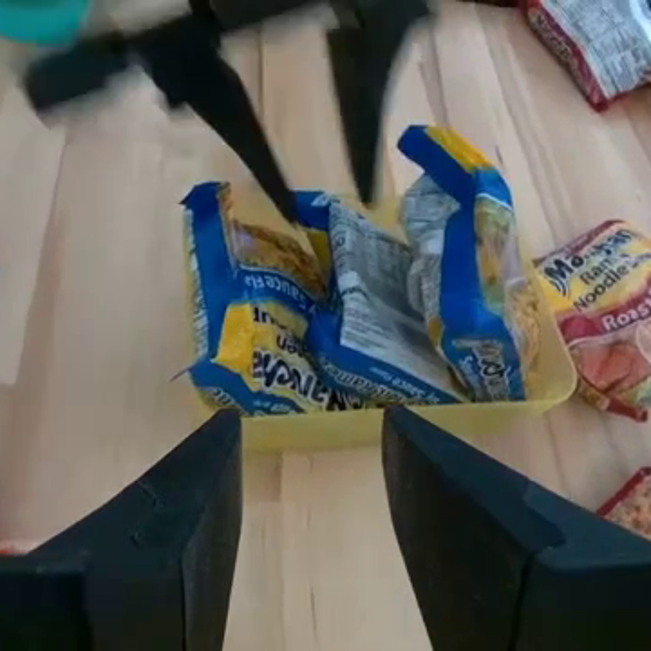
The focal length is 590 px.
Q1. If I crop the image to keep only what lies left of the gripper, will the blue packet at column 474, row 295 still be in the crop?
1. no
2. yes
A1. 1

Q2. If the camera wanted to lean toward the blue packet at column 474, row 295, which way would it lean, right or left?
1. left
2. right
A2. 2

